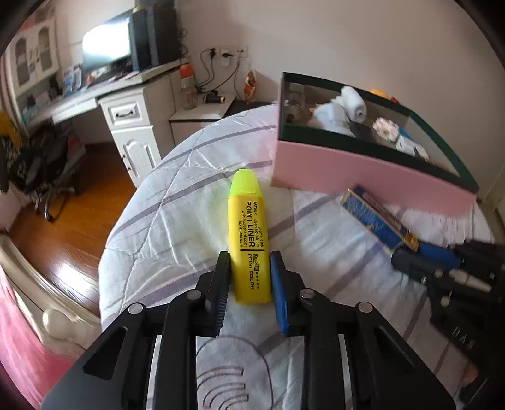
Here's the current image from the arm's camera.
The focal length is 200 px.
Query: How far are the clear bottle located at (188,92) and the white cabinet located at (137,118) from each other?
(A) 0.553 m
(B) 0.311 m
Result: (B)
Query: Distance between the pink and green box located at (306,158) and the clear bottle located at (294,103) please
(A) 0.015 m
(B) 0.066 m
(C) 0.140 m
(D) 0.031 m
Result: (C)
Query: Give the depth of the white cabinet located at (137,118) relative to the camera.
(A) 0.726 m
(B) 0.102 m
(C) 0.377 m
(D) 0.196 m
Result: (A)
